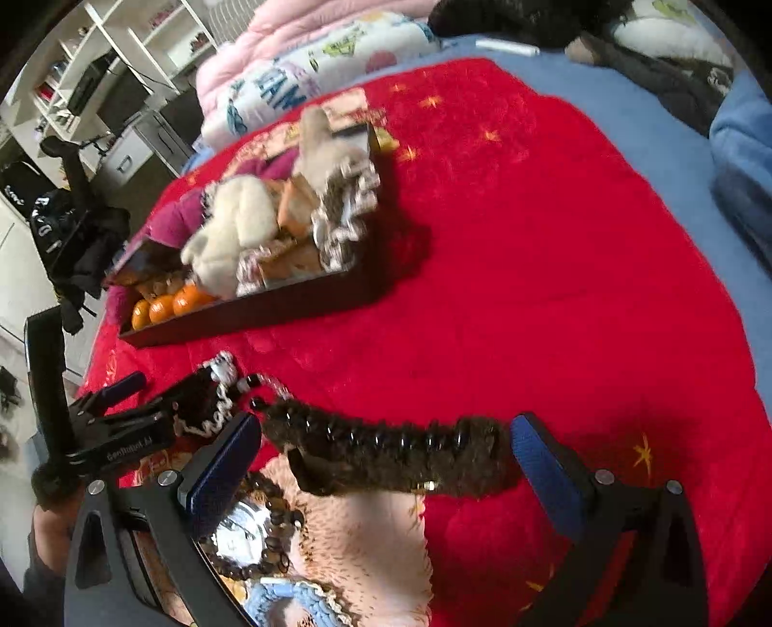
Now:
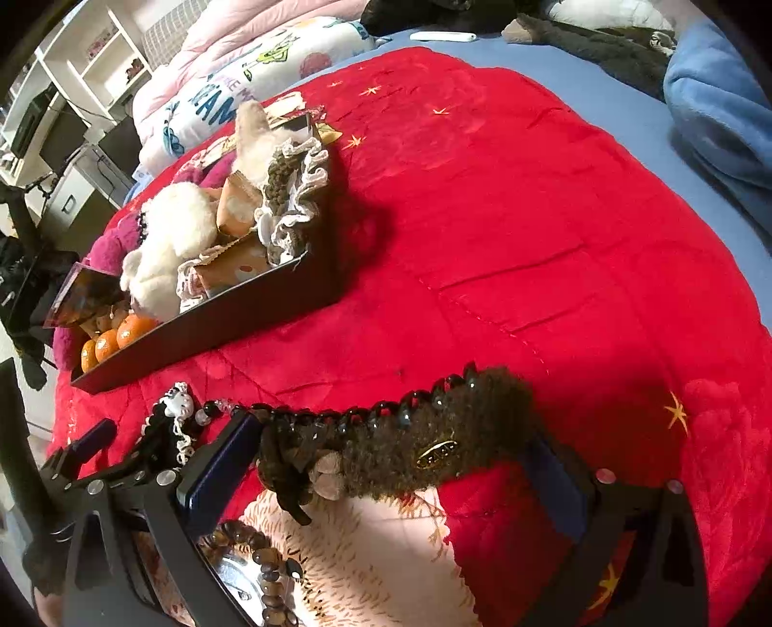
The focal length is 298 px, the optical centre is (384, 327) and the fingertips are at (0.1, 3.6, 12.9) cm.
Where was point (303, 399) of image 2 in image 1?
[334, 382]
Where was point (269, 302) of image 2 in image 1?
[316, 297]
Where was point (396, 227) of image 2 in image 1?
[435, 247]
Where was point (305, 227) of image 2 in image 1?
[354, 242]
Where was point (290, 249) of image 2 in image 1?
[339, 258]
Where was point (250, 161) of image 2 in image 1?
[311, 165]
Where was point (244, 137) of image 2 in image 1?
[308, 141]
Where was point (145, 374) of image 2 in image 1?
[194, 339]
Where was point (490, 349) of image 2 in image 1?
[493, 370]
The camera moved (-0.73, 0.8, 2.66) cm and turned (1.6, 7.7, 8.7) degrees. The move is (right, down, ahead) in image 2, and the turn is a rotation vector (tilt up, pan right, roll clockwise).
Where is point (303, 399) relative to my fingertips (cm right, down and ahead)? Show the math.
In image 1: (334, 382)
Lens distortion: small
Without the rotation = (334, 382) rotated by (-1.6, -7.7, -8.7) degrees = (301, 403)
Parallax in y = 403 - 399 = 4 px, too small to triangulate
Depth ≈ 13.2 cm
Right of the camera ≈ -3.8 cm
Down from the camera ≈ 3.4 cm
From the fingertips = (right, down, depth) - fingertips = (-3.8, 3.4, 13.2) - (0.1, 3.6, 12.9) = (-3.9, -0.2, 0.3) cm
Would closing now pinch that exact spot? maybe
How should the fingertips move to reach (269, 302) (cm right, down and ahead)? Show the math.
In image 1: (316, 297)
Lens distortion: too large to triangulate
Depth ≈ 14.3 cm
Right of the camera ≈ -5.9 cm
Down from the camera ≈ -1.3 cm
From the fingertips = (right, down, depth) - fingertips = (-5.9, -1.3, 14.3) - (0.1, 3.6, 12.9) = (-6.0, -4.9, 1.4) cm
Would closing now pinch that exact spot? no
